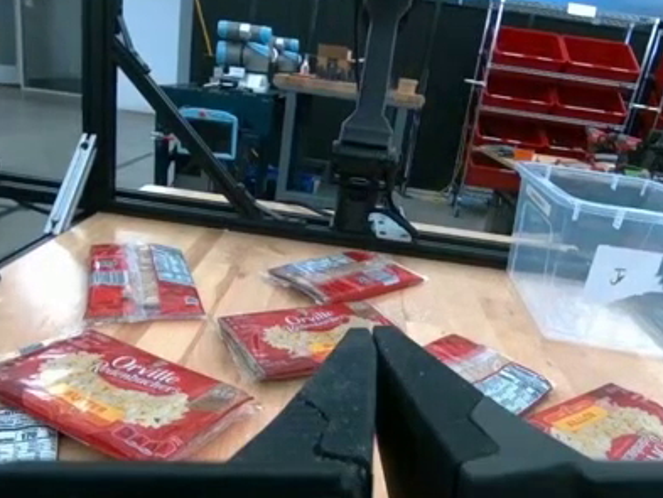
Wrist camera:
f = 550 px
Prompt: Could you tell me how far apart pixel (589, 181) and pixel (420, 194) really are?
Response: I'd say 4.11 m.

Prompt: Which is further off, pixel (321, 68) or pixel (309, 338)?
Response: I think pixel (321, 68).

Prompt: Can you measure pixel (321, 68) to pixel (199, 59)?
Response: It comes to 2.32 m.

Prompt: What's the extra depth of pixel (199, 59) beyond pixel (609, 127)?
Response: The gap is 0.69 m.

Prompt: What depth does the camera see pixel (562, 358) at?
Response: Roughly 0.53 m from the viewpoint.

